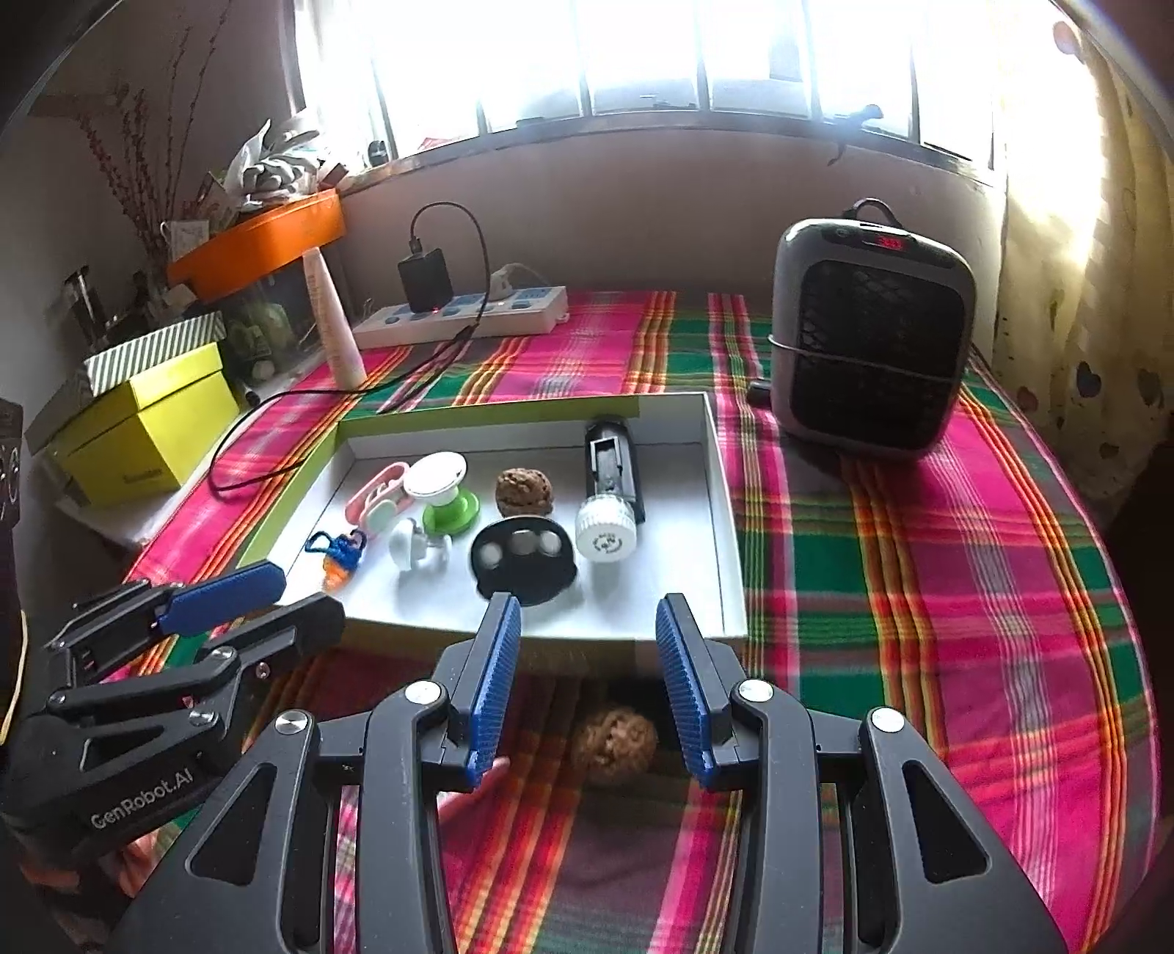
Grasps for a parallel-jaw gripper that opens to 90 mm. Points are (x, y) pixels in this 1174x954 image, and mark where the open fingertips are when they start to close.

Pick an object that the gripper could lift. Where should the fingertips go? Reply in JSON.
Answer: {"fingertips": [[544, 768], [685, 734]]}

